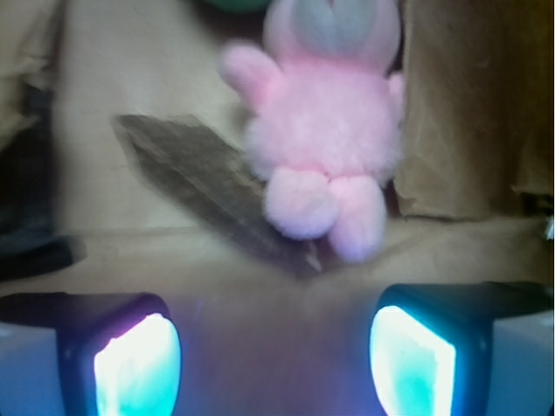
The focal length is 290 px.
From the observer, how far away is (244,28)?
0.090 m

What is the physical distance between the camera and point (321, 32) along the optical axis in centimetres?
6.4

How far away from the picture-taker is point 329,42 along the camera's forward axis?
0.065m

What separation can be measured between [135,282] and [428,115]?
4.23 inches

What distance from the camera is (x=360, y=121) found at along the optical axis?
0.068 m

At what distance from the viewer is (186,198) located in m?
0.086

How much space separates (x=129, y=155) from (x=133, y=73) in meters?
0.026

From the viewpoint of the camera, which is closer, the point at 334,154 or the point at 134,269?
the point at 334,154

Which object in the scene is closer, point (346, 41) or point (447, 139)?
point (346, 41)

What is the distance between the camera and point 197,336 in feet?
0.296

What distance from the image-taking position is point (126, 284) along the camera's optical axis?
0.287ft

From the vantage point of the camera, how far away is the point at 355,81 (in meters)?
0.069

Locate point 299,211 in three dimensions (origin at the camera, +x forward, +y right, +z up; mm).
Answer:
(67, 8, 0)

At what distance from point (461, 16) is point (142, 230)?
13.8cm

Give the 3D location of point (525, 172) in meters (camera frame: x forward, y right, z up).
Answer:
(0.095, 0.094, 0.014)

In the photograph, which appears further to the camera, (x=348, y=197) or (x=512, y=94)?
(x=512, y=94)

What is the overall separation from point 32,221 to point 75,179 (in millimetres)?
17

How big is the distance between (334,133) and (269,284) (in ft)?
0.168

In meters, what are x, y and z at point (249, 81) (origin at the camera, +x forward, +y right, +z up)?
(0.070, -0.004, 0.032)

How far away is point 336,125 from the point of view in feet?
0.221

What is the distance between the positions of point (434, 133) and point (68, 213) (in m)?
0.120
